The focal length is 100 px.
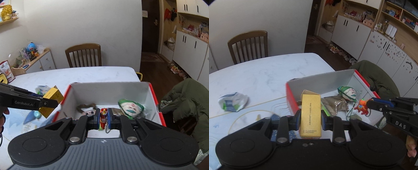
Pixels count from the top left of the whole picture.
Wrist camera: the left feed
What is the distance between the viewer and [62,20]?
96.0 cm

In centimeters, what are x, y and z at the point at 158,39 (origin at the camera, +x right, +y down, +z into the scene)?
(169.2, -143.9, 237.7)

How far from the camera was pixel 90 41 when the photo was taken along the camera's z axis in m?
1.154

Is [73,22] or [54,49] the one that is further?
[54,49]

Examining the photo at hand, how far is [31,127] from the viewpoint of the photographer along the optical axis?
308 millimetres

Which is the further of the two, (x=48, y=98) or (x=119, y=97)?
(x=119, y=97)

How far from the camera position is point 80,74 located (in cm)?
58.7

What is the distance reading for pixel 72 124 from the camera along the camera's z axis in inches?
3.26

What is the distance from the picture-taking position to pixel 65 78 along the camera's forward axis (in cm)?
57.1

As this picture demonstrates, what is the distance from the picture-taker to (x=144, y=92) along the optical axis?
326mm

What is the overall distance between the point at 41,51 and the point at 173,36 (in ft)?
9.538

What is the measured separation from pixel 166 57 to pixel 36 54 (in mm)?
2960

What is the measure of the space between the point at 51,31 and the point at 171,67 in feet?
8.065

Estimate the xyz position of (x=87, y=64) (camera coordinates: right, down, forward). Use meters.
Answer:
(-0.205, -0.295, 1.253)

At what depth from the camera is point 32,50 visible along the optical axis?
102.1cm

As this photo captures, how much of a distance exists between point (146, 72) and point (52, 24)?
191.8cm

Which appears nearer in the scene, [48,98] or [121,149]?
[121,149]
